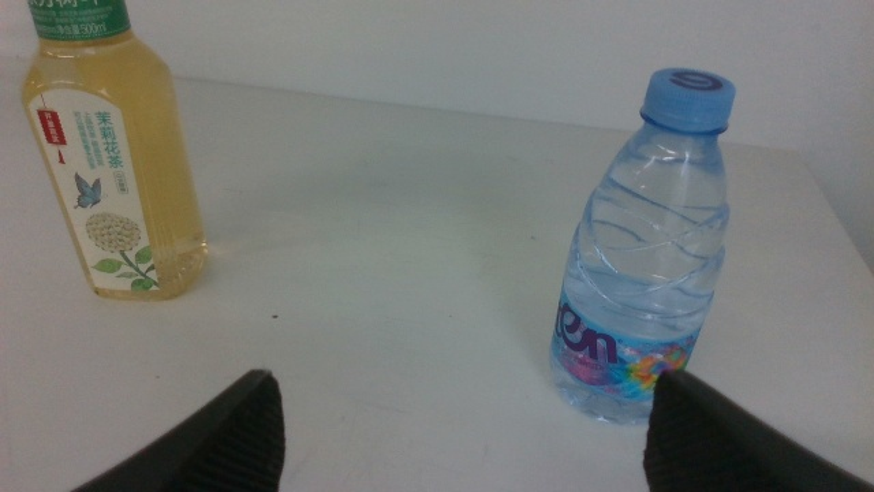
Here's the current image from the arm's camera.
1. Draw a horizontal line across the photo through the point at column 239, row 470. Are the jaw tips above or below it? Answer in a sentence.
The jaw tips appear above the point at column 239, row 470 in the photo.
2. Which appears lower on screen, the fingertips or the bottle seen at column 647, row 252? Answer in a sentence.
The fingertips are lower in the shot.
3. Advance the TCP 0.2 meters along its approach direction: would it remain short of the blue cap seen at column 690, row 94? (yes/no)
no
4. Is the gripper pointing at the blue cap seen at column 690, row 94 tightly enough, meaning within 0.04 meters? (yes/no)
no
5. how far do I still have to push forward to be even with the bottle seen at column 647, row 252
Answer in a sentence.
The remaining forward travel before the fingers are even with the bottle seen at column 647, row 252 is 0.125 meters.
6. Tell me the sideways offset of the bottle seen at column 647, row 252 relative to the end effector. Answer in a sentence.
The horizontal offset in the image from the tool tip to the bottle seen at column 647, row 252 is 0.075 meters right.
